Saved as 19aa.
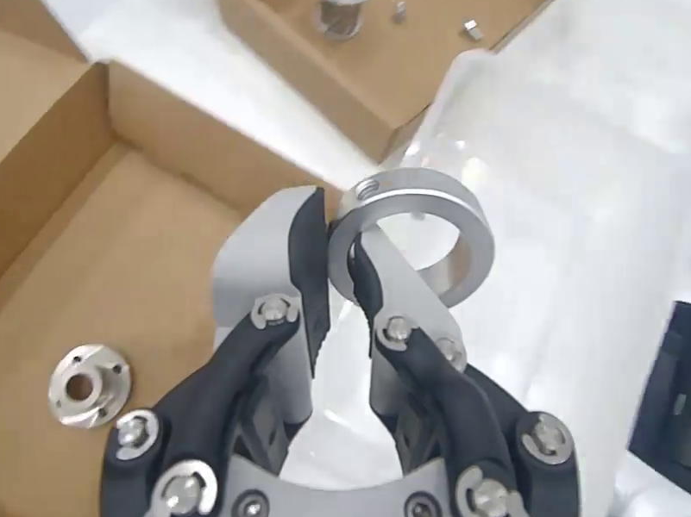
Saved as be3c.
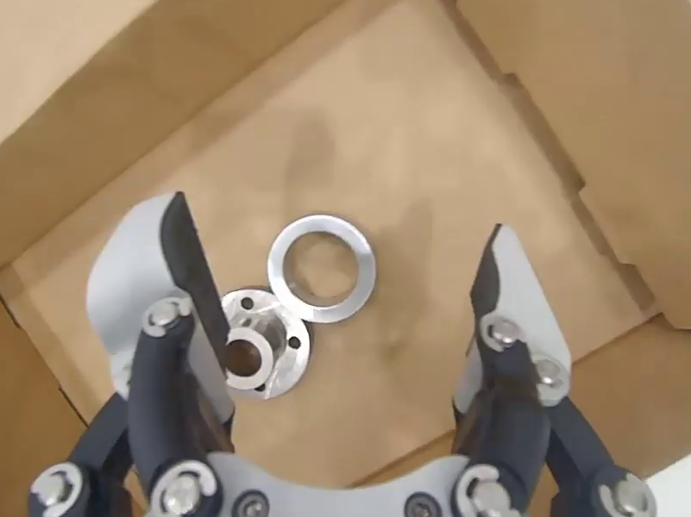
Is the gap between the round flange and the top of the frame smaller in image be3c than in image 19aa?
yes
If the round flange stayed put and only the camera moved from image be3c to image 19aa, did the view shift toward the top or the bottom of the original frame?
the top
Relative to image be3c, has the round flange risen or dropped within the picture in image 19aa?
dropped
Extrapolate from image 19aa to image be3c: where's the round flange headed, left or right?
right
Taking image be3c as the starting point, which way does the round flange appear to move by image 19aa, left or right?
left
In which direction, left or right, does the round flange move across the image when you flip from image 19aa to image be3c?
right
